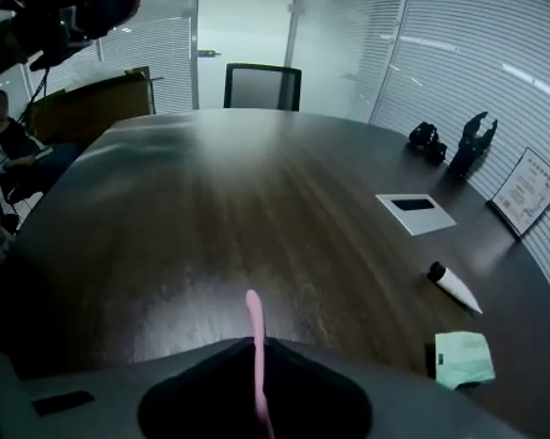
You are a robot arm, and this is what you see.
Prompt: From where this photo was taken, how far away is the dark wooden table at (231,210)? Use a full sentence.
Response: The camera is separated from the dark wooden table at (231,210) by 0.189 meters.

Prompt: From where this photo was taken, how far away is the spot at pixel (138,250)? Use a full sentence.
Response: The camera is separated from the spot at pixel (138,250) by 0.135 meters.

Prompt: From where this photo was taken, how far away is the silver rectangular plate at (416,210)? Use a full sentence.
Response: The camera is separated from the silver rectangular plate at (416,210) by 0.263 meters.

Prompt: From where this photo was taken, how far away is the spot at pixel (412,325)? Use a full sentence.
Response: The camera is separated from the spot at pixel (412,325) by 0.122 meters.

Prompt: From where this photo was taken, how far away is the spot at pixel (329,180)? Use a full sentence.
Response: The camera is separated from the spot at pixel (329,180) by 0.273 meters.

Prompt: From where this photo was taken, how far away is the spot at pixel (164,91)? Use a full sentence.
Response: The camera is separated from the spot at pixel (164,91) by 1.520 meters.

